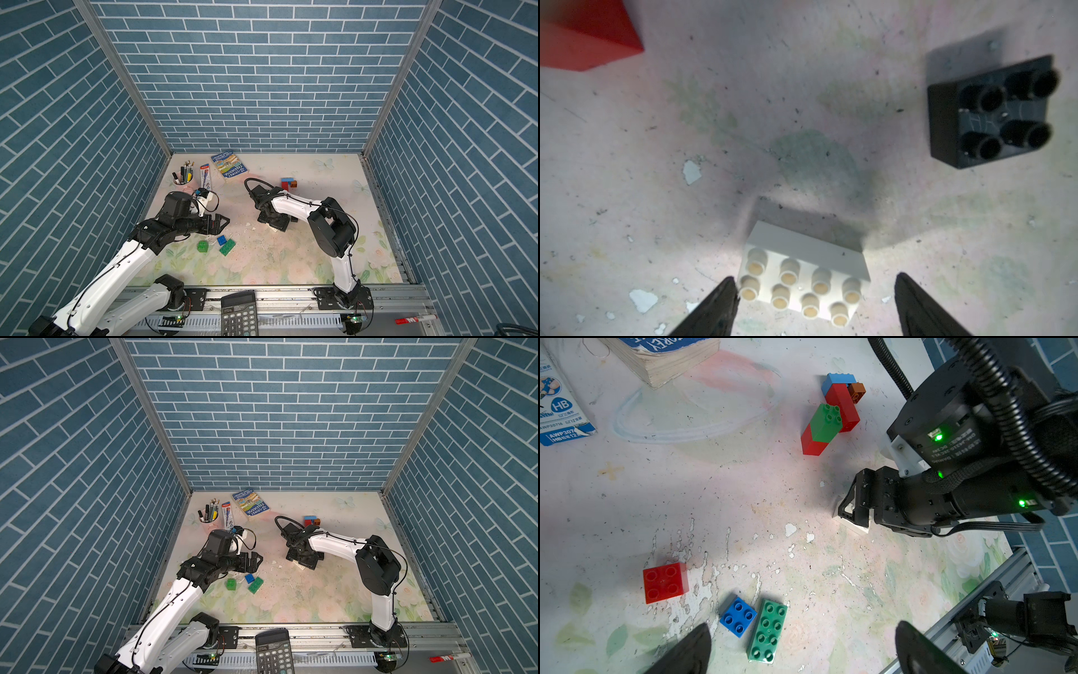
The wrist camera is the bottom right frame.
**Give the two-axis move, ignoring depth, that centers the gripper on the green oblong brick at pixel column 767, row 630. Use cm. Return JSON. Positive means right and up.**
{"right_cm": -4.3, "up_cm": -13.3}

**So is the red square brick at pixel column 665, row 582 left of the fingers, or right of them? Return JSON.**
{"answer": "left"}

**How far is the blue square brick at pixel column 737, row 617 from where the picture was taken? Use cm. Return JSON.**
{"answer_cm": 22.4}

